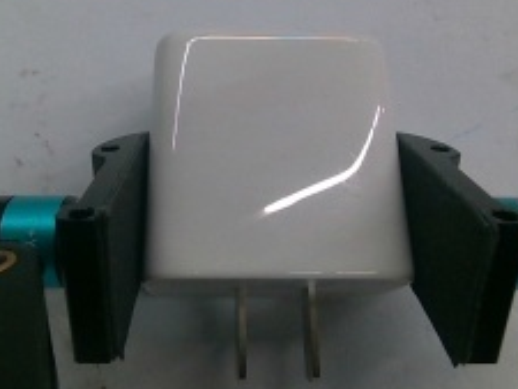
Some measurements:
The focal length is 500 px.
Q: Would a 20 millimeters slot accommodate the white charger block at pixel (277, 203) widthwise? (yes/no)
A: No.
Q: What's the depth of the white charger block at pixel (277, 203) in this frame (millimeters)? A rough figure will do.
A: Roughly 79 millimeters.
